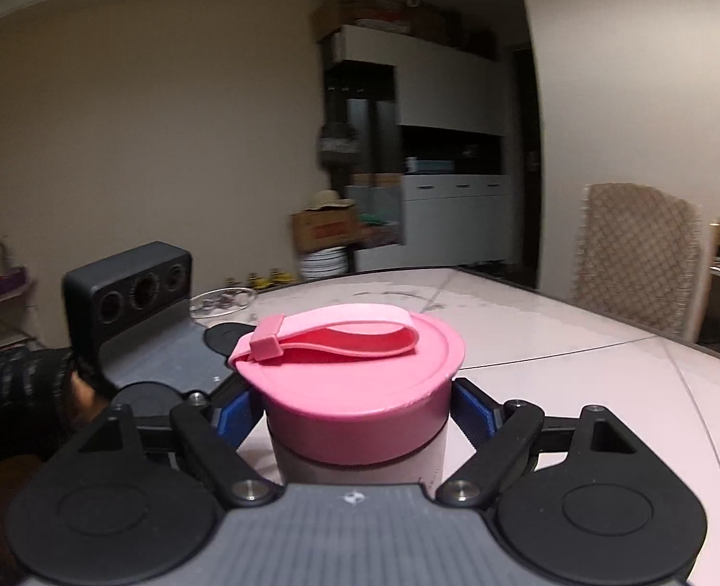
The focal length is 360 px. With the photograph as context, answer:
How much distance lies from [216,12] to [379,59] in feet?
3.851

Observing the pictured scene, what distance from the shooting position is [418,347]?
0.449 feet

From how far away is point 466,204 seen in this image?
2742 millimetres

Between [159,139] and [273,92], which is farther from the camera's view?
[273,92]

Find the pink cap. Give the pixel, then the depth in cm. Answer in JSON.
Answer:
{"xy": [354, 386], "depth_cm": 11.7}

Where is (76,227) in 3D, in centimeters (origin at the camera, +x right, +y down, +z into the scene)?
(-175.8, -41.6, 169.2)

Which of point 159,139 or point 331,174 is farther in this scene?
point 331,174

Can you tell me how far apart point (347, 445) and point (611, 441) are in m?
0.080

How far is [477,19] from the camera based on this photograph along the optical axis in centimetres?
228.8

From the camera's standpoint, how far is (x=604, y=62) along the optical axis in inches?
33.63

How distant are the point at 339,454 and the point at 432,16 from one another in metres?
2.990

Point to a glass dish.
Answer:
[223, 299]

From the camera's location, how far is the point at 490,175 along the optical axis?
2814 millimetres

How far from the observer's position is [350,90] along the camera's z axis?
2326mm

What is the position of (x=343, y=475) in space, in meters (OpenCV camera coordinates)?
(-0.005, 0.063, 0.113)

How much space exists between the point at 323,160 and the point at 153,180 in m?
1.152

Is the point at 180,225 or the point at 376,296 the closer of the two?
the point at 376,296

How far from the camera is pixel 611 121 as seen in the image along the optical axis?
92.9cm

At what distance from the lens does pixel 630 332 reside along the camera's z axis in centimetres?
41.2
